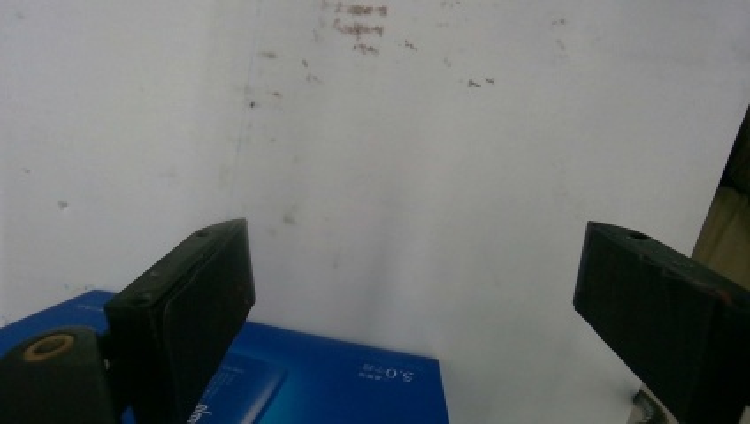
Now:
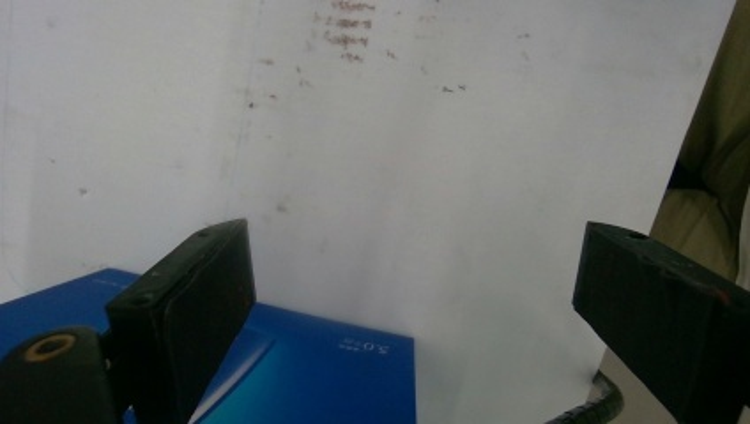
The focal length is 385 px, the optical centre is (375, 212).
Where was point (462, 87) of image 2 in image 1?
[490, 81]
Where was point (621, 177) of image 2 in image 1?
[667, 178]
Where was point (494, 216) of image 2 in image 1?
[526, 224]
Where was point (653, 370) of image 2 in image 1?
on the gripper
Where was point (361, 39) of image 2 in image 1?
[376, 28]
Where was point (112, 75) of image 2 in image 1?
[92, 72]
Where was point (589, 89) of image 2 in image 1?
[632, 80]
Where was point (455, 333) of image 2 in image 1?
[484, 352]
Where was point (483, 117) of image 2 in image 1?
[514, 114]
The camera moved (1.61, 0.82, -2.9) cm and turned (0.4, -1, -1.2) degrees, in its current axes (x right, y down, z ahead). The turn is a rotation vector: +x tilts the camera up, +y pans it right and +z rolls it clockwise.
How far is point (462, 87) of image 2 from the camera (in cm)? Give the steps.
Match in image 1: (490, 81)
Lens distortion: small
With the camera's turn undone = (490, 81) rotated by (-0.4, 1, 1.2) degrees = (500, 86)
Disparity in x = 500 - 462 = 38 px
Pixels from centre = 500 - 375 = 125 px
Depth = (focal length · move right - pixels from centre · move ahead) / disparity = (385 · 1.61 - 125 · (-2.9)) / 38 = (619.85 - (-362.5)) / 38 = 982.35 / 38 = 25.9 cm
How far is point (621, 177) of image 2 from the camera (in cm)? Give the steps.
Match in image 1: (667, 178)
Lens distortion: small
With the camera's turn undone = (667, 178) rotated by (-0.4, 1, 1.2) degrees = (678, 187)
Disparity in x = 678 - 621 = 57 px
Pixels from centre = 678 - 375 = 303 px
Depth = (focal length · move right - pixels from centre · move ahead) / disparity = (385 · 1.61 - 303 · (-2.9)) / 57 = (619.85 - (-878.7)) / 57 = 1498.55 / 57 = 26.3 cm
